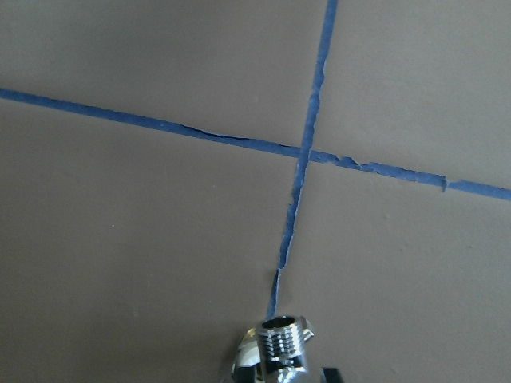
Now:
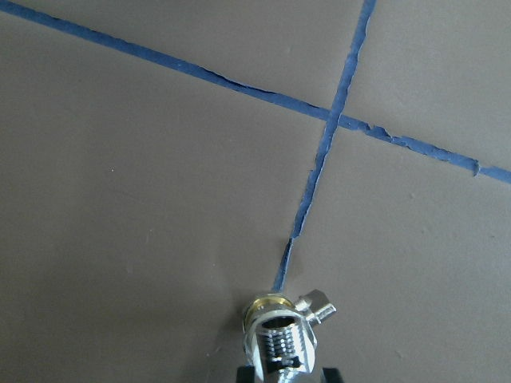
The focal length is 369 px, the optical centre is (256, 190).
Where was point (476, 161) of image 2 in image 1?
[443, 177]
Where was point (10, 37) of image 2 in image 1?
[17, 120]
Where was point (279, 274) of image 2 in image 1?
[270, 304]
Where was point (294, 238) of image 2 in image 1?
[280, 269]
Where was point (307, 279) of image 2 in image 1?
[297, 306]
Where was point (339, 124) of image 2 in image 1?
[310, 159]
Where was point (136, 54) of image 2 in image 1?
[124, 121]
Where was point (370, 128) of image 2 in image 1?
[339, 159]
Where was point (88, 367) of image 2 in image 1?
out of view
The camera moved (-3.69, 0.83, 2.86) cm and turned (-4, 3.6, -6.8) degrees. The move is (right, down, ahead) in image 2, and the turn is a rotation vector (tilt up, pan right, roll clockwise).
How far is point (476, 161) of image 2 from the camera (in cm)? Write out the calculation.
Match in image 1: (443, 177)
Lens distortion: small
Corrected for the turn = (443, 177) rotated by (4, -3.6, 6.8) degrees = (417, 172)
Shift in x = 417 − 476 = -59 px
Pixels from centre = 417 − 256 = 161 px
Depth = (focal length × move right − pixels from centre × move ahead) ÷ shift = (369 × (-3.69) − 161 × 2.86) ÷ (-59) = (-1361.61 − 460.46) ÷ (-59) = -1822.07 ÷ (-59) = 30.9 cm
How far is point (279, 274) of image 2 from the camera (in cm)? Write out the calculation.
Match in image 1: (270, 304)
Lens distortion: small
Corrected for the turn = (270, 304) rotated by (4, -3.6, 6.8) degrees = (235, 276)
Shift in x = 235 − 279 = -44 px
Pixels from centre = 235 − 256 = -21 px
Depth = (focal length × move right − pixels from centre × move ahead) ÷ shift = (369 × (-3.69) − (-21) × 2.86) ÷ (-44) = (-1361.61 − (-60.06)) ÷ (-44) = -1301.55 ÷ (-44) = 29.6 cm
